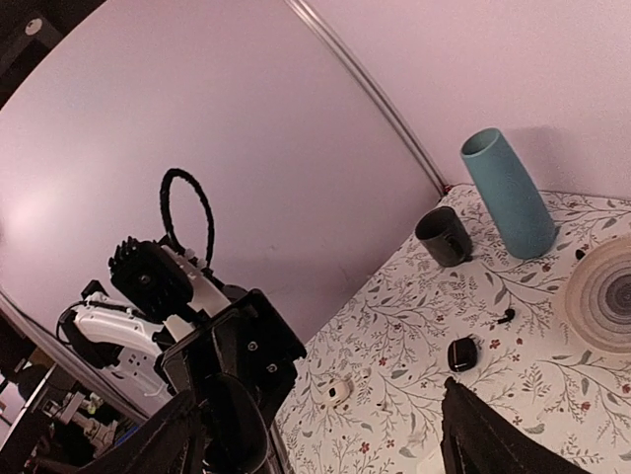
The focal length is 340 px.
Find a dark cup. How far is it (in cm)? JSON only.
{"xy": [441, 231], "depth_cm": 62.8}
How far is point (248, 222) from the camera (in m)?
0.750
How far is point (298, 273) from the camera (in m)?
0.805
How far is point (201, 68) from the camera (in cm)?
65.6
